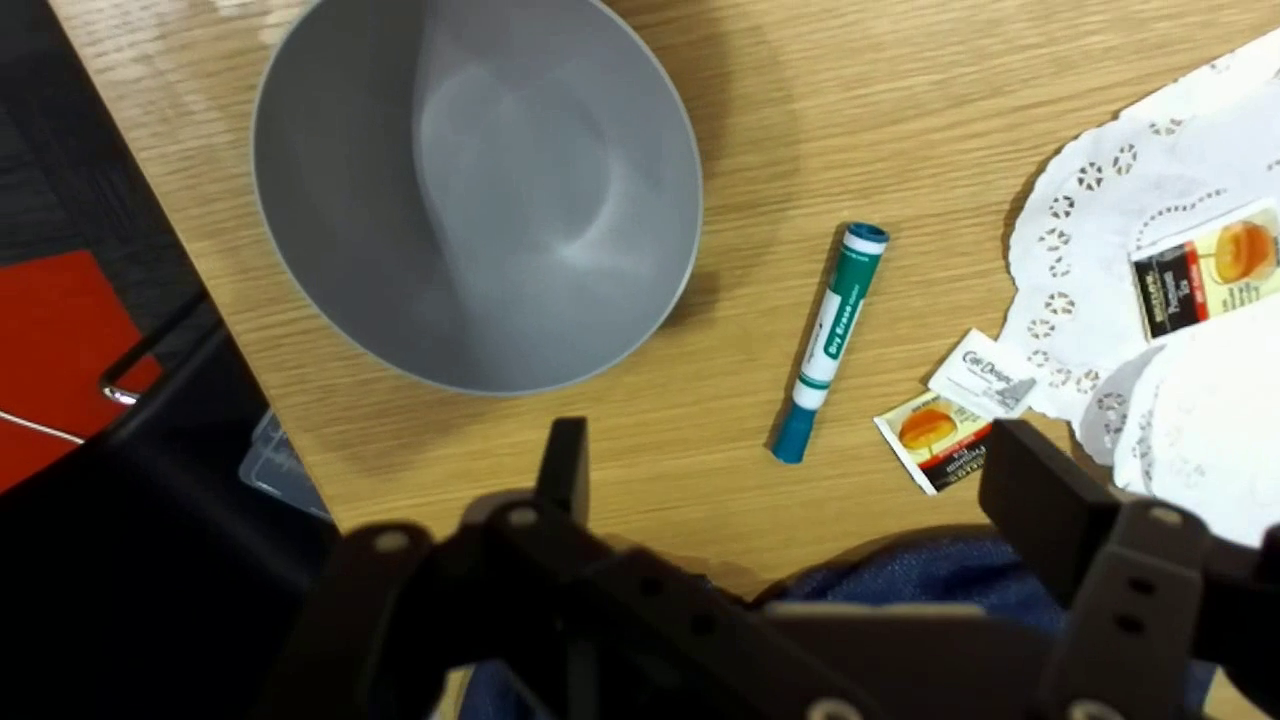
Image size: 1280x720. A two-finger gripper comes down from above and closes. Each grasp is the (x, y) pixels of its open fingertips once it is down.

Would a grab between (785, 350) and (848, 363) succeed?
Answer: Yes

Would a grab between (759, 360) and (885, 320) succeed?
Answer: Yes

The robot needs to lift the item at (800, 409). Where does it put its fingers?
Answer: [[784, 339], [856, 353]]

